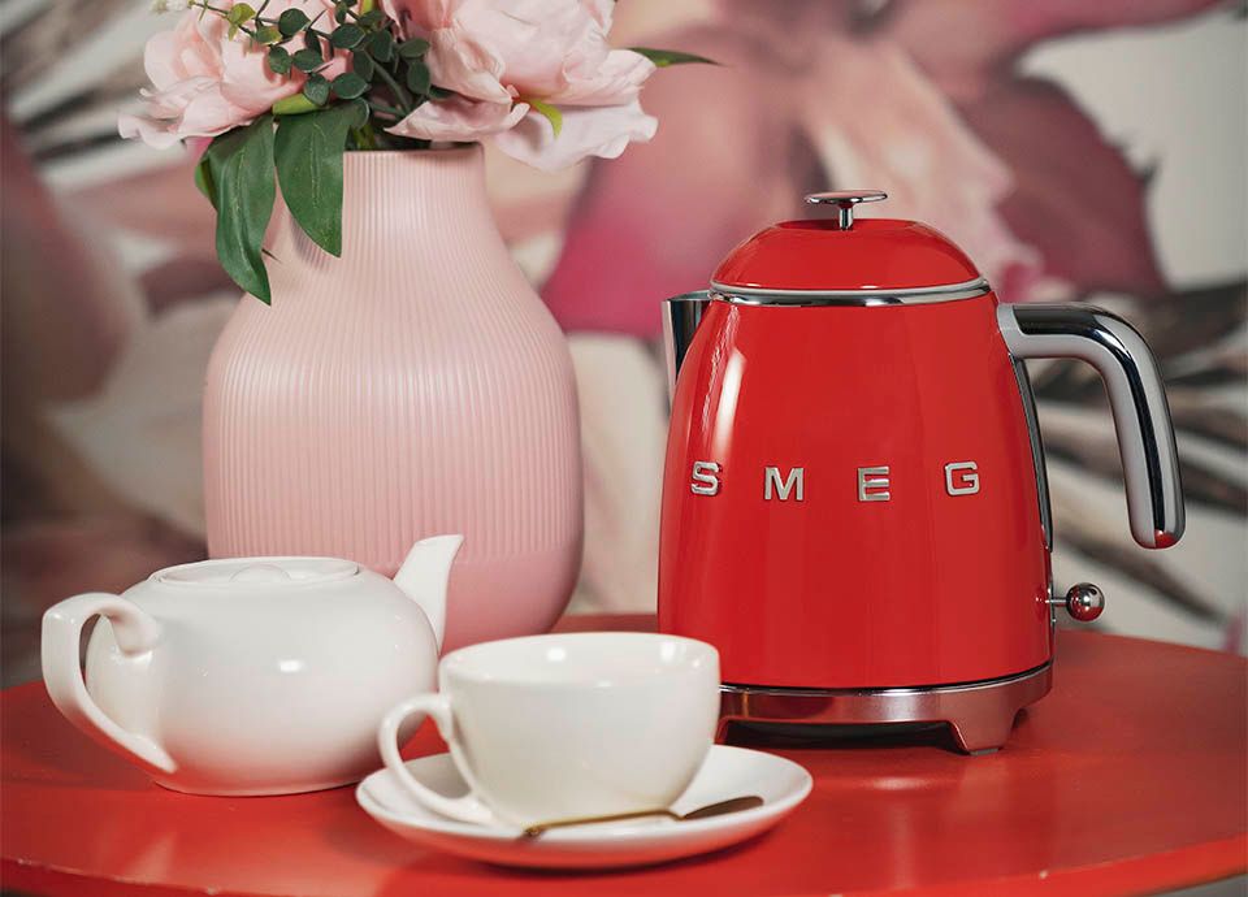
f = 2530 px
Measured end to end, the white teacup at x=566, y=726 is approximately 109 millimeters.
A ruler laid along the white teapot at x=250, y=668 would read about 140 millimeters.
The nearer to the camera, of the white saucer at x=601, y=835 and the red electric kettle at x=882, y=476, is the white saucer.
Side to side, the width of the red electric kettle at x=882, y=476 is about 192 millimeters.
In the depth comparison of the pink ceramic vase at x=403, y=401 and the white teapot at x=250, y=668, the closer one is the white teapot.
